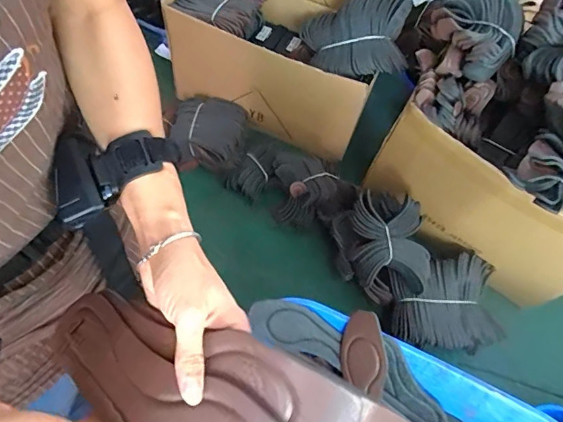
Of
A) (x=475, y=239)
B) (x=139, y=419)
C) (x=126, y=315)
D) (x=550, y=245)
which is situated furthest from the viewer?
(x=475, y=239)

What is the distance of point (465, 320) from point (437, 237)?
24.6cm

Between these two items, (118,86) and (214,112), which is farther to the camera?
(214,112)

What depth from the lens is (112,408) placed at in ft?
1.03

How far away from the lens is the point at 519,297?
139.1 centimetres

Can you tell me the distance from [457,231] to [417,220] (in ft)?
0.43

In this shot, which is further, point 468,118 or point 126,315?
point 468,118

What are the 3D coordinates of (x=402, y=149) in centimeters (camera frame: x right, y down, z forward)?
(32.5, -17.2, 116.6)

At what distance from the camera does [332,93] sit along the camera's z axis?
4.054 feet

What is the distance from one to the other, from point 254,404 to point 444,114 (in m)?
0.93

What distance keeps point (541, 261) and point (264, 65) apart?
0.93 m

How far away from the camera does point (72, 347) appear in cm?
34.9

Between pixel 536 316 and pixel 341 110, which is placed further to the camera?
pixel 536 316

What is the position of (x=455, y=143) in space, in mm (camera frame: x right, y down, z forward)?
(407, -164, 1016)

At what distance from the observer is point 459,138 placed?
1056 millimetres

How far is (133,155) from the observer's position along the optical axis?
1.055ft

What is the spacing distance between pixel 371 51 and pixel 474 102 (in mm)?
309

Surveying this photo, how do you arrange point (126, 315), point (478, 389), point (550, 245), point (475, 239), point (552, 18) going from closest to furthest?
point (126, 315), point (478, 389), point (552, 18), point (550, 245), point (475, 239)

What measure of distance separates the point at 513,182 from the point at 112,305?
90.2 cm

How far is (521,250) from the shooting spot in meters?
1.18

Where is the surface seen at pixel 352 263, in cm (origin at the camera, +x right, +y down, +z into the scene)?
(19.1, 13.4, 119.9)

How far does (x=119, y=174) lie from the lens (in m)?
0.32

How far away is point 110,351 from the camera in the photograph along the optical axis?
1.089ft
